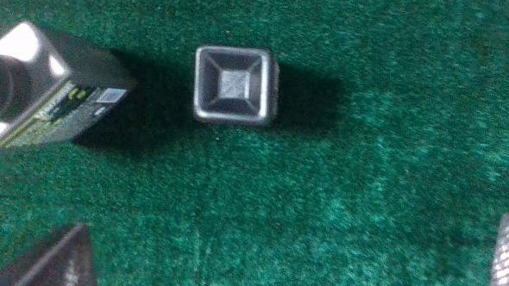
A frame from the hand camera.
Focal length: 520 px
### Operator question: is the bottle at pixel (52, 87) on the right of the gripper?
No.

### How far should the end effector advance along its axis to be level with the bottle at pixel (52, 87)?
13.7 cm.

